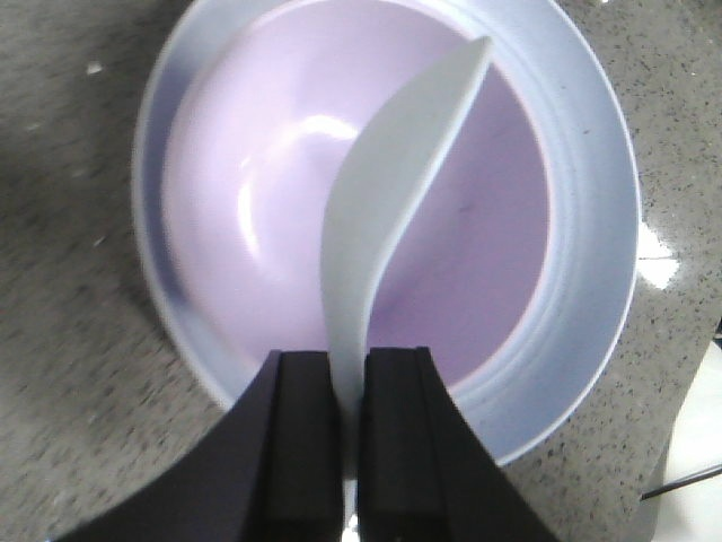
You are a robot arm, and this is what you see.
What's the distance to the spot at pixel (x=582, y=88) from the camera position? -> Roughly 27.1 cm.
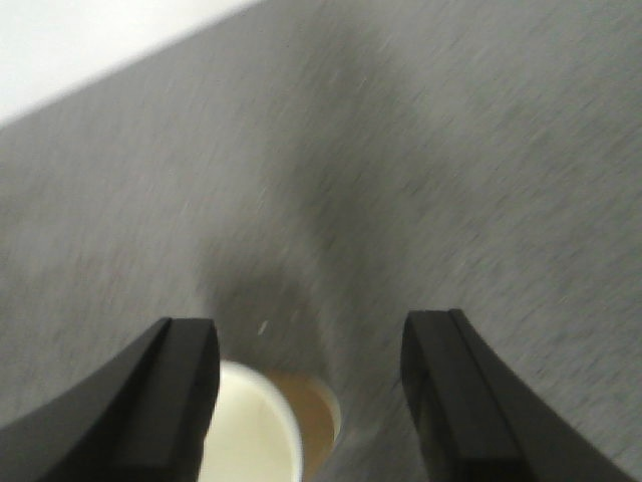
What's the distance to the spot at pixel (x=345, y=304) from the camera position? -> Roughly 37.7 cm.
